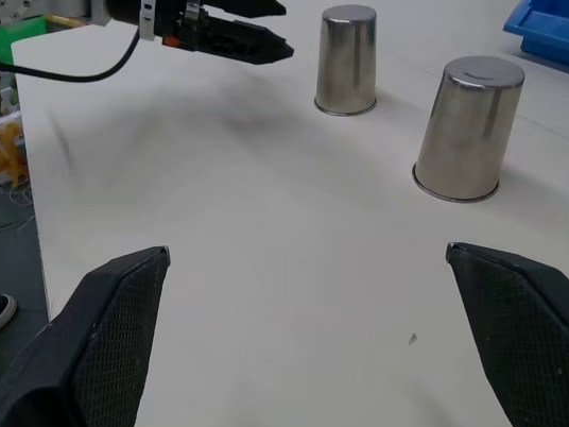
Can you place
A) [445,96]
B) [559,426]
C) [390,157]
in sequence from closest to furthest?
[559,426], [445,96], [390,157]

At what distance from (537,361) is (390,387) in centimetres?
12.0

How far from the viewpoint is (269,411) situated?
17.8 cm

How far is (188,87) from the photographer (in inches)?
16.63

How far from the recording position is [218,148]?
34.0cm

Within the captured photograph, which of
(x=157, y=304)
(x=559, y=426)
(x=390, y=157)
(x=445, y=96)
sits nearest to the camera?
(x=559, y=426)

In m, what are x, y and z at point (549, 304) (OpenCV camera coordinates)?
(0.044, 0.015, 0.070)

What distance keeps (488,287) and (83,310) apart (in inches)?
3.08

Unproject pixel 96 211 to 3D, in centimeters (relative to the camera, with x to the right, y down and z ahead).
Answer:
(-13.3, -0.1, 29.0)

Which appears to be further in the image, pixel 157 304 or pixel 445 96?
pixel 445 96

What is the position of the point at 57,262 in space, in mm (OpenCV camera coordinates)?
(-142, 31, 254)

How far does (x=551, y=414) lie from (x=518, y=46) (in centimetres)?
50.8

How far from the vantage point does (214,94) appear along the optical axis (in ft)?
1.35

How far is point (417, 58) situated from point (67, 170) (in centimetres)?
36.6

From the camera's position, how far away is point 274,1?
1.201 feet

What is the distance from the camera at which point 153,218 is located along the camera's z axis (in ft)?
0.92

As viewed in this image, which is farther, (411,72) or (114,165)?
(411,72)

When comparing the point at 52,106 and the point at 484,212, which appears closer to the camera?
the point at 484,212

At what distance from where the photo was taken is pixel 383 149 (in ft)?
1.09

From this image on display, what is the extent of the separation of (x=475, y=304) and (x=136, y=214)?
0.24 metres

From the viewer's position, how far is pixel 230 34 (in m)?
0.30

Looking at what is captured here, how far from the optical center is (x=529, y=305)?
0.242 feet

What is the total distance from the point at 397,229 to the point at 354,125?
0.13 m
